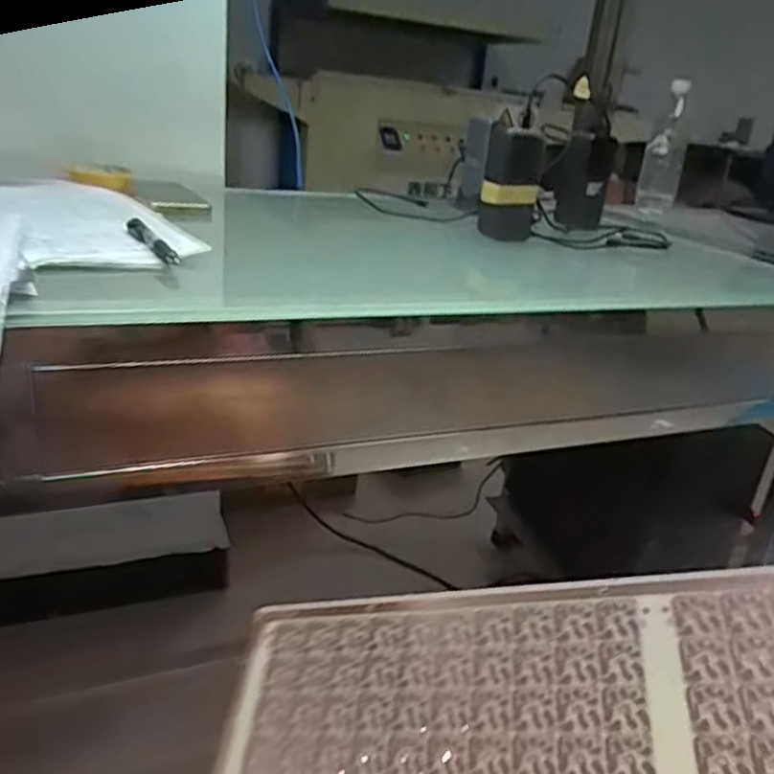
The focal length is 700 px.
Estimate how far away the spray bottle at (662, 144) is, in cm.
133.9
